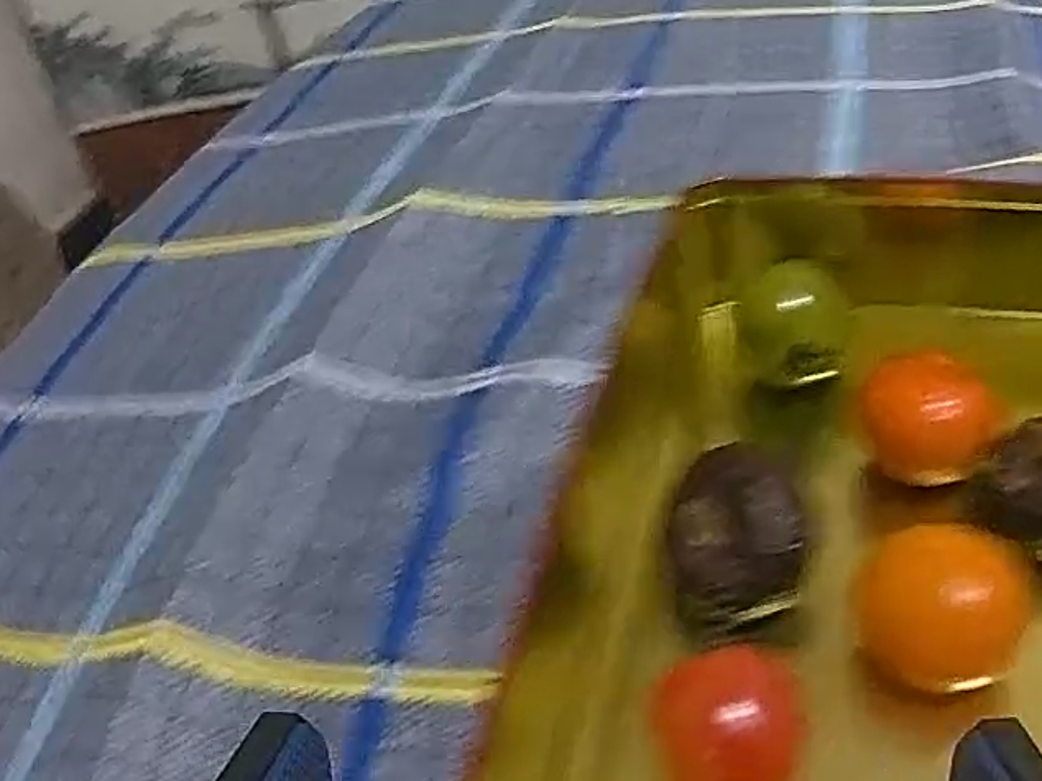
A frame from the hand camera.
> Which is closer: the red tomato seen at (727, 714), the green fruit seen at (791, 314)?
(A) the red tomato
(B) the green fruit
A
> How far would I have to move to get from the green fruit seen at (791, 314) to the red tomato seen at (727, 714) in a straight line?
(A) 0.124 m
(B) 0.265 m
A
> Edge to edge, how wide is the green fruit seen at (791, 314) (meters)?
0.031 m.
